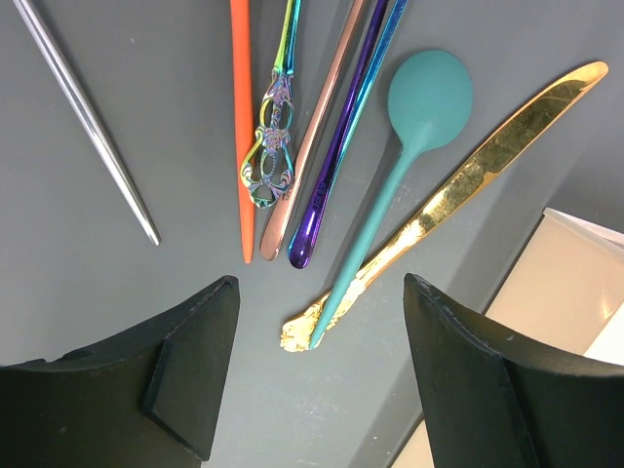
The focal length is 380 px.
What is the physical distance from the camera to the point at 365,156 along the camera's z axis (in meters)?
0.194

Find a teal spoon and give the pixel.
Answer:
[429, 93]

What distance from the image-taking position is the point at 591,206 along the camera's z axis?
0.213 m

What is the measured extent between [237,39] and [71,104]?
0.274ft

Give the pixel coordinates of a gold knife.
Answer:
[487,161]

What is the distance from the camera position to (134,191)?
0.195 m

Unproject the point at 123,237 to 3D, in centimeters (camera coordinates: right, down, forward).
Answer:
(-10.5, 0.1, 20.6)

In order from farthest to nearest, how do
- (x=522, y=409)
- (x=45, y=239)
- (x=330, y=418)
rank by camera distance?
1. (x=330, y=418)
2. (x=45, y=239)
3. (x=522, y=409)

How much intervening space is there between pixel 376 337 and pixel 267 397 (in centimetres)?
8.7

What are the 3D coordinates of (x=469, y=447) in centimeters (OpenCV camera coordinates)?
(3.3, 4.7, 8.3)

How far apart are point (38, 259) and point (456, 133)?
23.2cm

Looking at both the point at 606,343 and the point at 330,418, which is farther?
the point at 330,418

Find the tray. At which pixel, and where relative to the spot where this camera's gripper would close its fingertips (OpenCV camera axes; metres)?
(570, 274), offset (0.123, 0.000, 0.035)

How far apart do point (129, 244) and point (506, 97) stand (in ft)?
0.692

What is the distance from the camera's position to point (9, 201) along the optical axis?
7.66 inches

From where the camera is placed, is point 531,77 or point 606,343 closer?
point 606,343

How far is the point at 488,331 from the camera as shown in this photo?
8.9cm

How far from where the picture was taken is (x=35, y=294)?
218mm

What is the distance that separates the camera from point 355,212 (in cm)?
20.7

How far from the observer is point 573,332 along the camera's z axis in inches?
6.80
